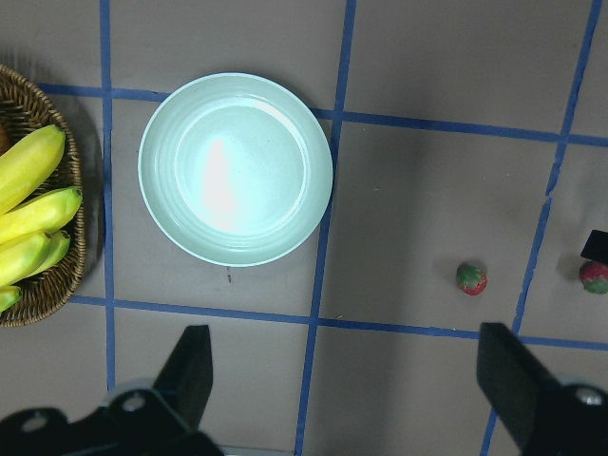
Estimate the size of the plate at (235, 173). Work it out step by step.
True size ≈ 19.4 cm
Edges: (138, 169), (332, 169)
Size in the image = 332 - 138 = 194 px
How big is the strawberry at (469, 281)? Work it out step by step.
True size ≈ 3.0 cm
Edges: (464, 292), (476, 267)
Size in the image = √((476 - 464)² + (292 - 267)²) = 28 px
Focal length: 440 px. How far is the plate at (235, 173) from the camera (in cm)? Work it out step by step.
Depth = focal length × true size / size in the image = 440 × 19.4 / 194 = 44.0 cm
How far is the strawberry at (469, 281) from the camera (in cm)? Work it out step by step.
Depth = focal length × true size / size in the image = 440 × 3.0 / 28 = 47.1 cm
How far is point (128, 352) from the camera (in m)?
0.527
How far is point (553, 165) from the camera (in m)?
0.469
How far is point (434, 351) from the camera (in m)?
0.528
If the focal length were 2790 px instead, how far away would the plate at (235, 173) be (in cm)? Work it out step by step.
Depth = focal length × true size / size in the image = 2790 × 19.4 / 194 = 279.0 cm
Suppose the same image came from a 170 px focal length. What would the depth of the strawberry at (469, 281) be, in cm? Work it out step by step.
Depth = focal length × true size / size in the image = 170 × 3.0 / 28 = 18.2 cm
